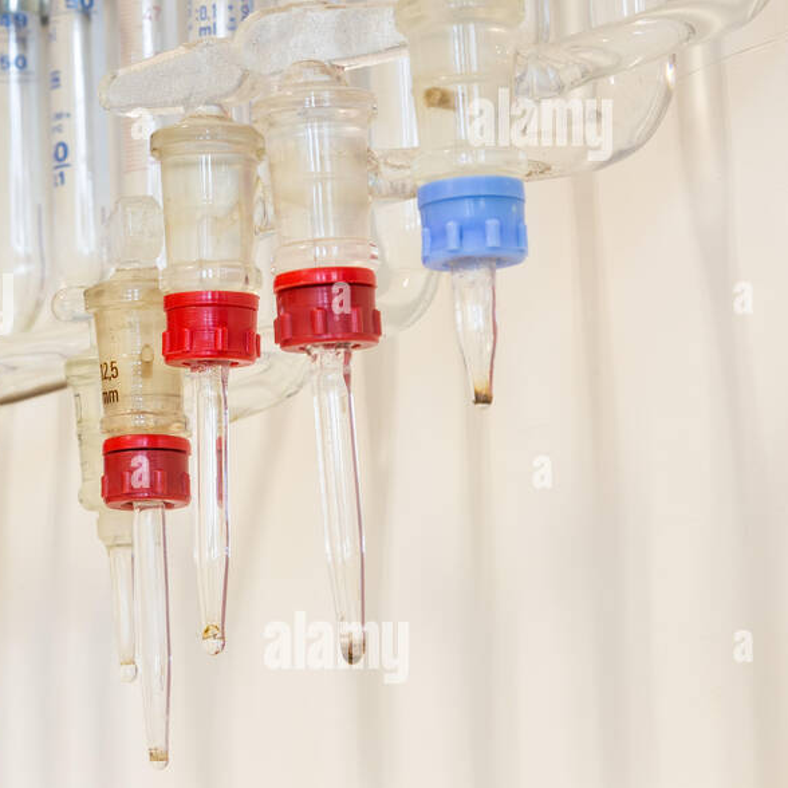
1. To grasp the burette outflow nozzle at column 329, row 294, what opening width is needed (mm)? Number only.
17
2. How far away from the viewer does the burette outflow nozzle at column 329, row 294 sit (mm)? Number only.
518
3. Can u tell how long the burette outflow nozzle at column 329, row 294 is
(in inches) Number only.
4.0
